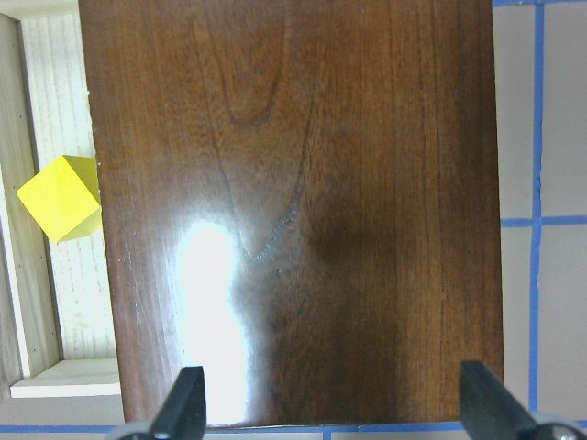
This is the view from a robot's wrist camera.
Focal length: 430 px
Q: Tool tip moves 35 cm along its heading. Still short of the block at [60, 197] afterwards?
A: no
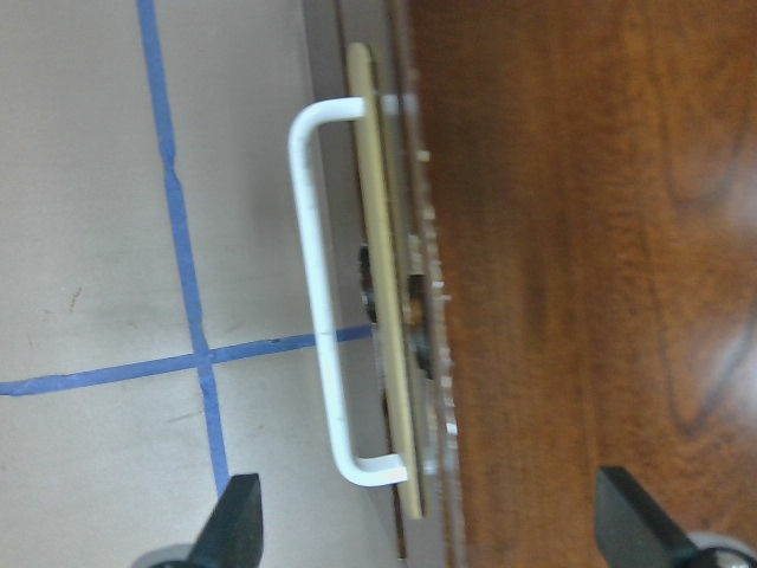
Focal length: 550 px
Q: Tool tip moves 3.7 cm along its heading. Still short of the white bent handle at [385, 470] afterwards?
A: yes
